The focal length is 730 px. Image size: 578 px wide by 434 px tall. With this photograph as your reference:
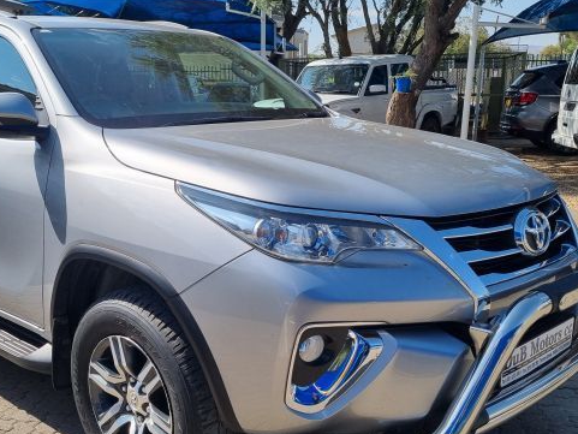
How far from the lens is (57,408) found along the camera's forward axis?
369 centimetres

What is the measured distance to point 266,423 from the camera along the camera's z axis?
2.38 m

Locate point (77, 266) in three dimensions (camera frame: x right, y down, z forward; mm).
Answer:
(-859, 200, 2904)

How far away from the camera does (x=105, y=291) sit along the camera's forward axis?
2980 millimetres

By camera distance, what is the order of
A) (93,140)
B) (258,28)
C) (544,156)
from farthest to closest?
(258,28) → (544,156) → (93,140)

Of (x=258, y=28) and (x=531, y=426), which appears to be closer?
(x=531, y=426)

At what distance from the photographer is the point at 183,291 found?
8.02 feet

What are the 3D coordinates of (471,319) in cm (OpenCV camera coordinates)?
(59, 33, 245)

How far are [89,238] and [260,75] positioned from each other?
5.83 ft

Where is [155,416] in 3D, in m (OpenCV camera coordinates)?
(-0.50, 0.75, 2.70)

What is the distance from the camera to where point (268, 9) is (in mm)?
17578

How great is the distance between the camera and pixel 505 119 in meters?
15.8

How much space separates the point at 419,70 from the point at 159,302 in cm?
1084

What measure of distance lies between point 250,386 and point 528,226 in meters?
1.22

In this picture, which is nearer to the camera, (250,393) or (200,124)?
(250,393)

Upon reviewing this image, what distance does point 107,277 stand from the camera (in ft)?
9.73

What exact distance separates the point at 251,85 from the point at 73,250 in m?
1.58

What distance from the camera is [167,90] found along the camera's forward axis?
11.4 ft

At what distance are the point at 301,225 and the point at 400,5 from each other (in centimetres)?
1992

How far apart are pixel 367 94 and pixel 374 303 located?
11.8 meters

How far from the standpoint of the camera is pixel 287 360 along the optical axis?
7.50ft

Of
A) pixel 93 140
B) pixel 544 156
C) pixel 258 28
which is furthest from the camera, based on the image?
pixel 258 28

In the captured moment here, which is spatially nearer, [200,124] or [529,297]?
[529,297]
